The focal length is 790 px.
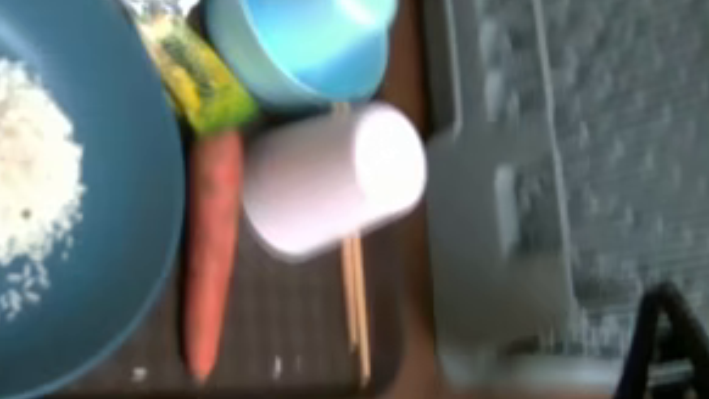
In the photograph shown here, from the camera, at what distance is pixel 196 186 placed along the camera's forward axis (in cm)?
40.1

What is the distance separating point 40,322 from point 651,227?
50.9 cm

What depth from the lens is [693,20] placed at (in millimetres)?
846

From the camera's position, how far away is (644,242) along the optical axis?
65.0 cm

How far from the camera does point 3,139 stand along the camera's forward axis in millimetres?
339

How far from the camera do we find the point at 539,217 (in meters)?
0.519

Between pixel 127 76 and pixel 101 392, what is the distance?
0.145 m

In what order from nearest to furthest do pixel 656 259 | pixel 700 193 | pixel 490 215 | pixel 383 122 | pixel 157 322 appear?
1. pixel 157 322
2. pixel 383 122
3. pixel 490 215
4. pixel 656 259
5. pixel 700 193

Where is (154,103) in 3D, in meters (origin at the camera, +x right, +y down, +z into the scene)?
(-0.091, -0.043, 0.356)

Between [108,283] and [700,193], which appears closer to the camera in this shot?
[108,283]

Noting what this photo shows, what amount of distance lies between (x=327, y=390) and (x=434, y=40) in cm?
28.0

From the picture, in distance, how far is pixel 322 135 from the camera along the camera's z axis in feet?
1.368

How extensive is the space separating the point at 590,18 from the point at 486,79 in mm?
159

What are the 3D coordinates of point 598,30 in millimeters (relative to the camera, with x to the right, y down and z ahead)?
(196, -136, 672)

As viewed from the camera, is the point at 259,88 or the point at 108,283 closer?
the point at 108,283

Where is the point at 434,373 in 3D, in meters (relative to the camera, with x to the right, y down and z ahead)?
(0.053, 0.118, 0.537)

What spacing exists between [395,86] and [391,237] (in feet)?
0.382

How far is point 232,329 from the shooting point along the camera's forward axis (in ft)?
1.365

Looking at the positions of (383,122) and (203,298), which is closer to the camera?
(203,298)

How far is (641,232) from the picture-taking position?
2.134 feet

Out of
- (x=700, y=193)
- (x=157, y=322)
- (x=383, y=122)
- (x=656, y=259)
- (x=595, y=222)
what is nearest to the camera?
(x=157, y=322)

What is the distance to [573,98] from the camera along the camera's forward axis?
617 mm

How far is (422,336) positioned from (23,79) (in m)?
0.306
